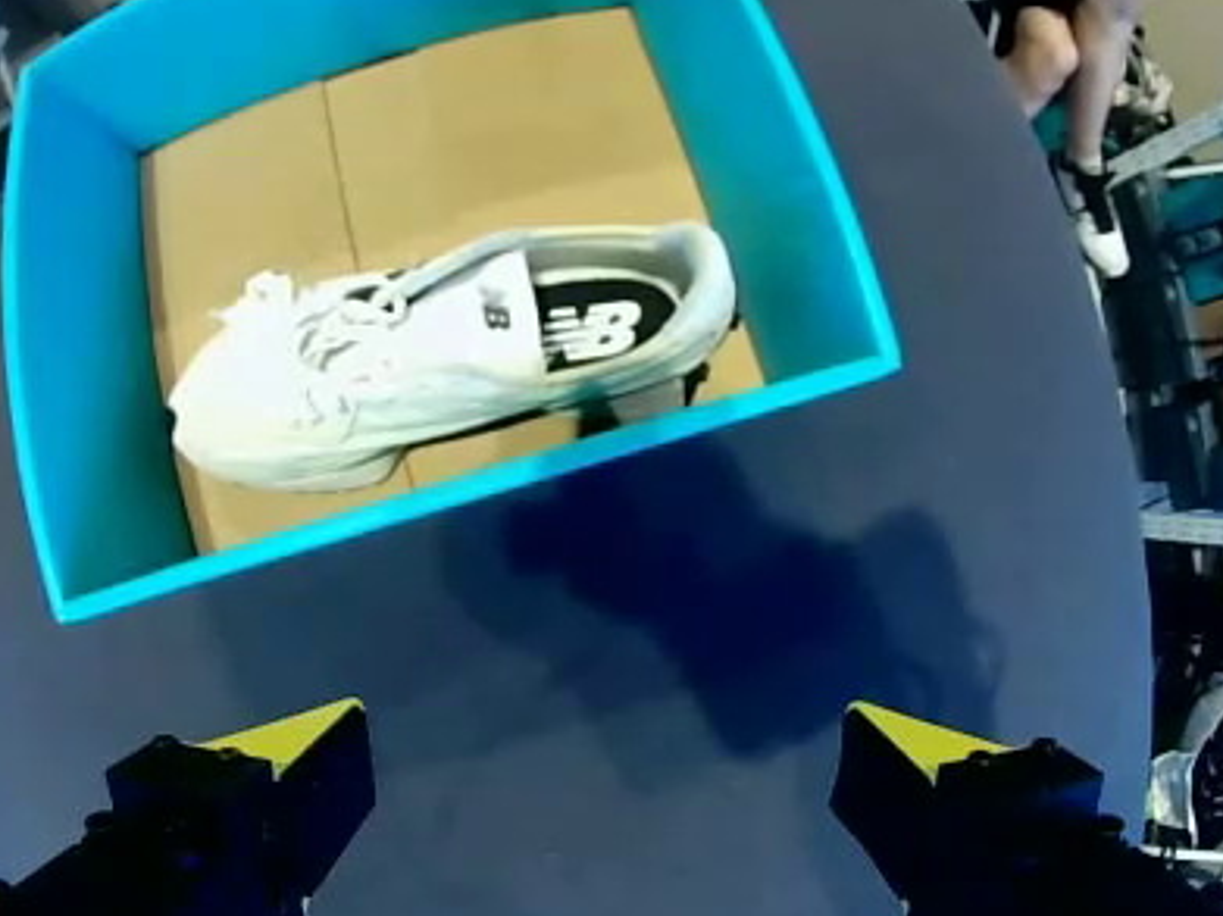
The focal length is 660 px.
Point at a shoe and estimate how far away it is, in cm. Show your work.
Location: (458, 351)
Endpoints: (435, 257), (467, 433)
Span in pixels = √((467 − 435)² + (433 − 257)²) = 179 px
Physical span ≈ 7.7 cm
Distance from the camera = focal length × physical span / span in pixels = 660 × 7.7 / 179 = 28.4 cm
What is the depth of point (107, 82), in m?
0.246
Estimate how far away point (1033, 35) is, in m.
0.706
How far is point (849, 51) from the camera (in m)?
0.395
